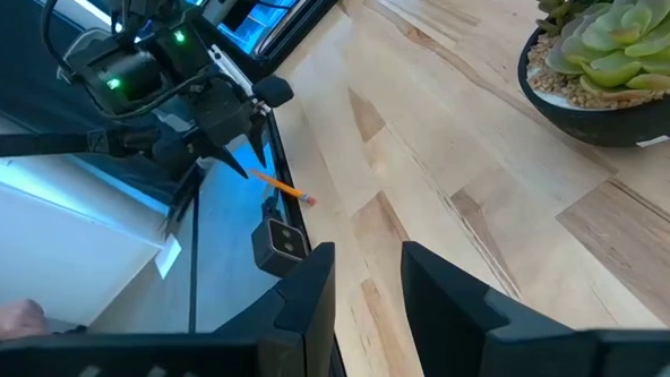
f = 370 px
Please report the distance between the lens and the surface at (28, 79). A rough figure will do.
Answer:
Roughly 9 feet from the viewpoint.
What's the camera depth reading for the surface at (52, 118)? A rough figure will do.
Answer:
9 feet, roughly.
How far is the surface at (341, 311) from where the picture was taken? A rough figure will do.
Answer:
1 foot.
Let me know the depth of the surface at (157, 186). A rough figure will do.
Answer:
It's about 11 feet away.
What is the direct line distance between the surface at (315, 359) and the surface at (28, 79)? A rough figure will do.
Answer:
Estimated: 12 feet.
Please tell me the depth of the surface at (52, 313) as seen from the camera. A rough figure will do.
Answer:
Approximately 10 feet.
